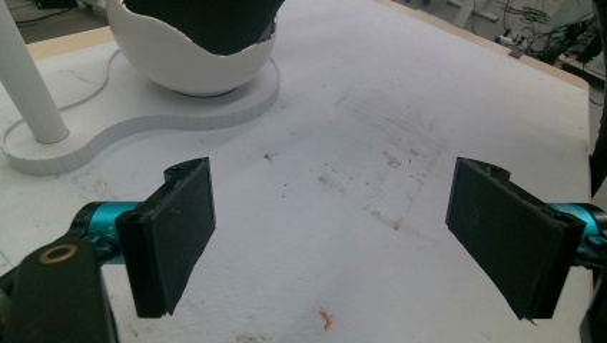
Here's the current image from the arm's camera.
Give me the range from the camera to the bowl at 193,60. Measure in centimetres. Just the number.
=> 23.6
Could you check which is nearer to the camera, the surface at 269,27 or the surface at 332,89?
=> surface at 269,27
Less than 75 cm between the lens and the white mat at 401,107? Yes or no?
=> Yes
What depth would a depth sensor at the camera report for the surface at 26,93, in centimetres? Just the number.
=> 19.9
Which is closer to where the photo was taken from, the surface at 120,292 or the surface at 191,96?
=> surface at 120,292
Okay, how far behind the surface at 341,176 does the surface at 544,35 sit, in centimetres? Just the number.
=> 243.7
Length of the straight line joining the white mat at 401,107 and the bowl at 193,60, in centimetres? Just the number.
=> 23.4
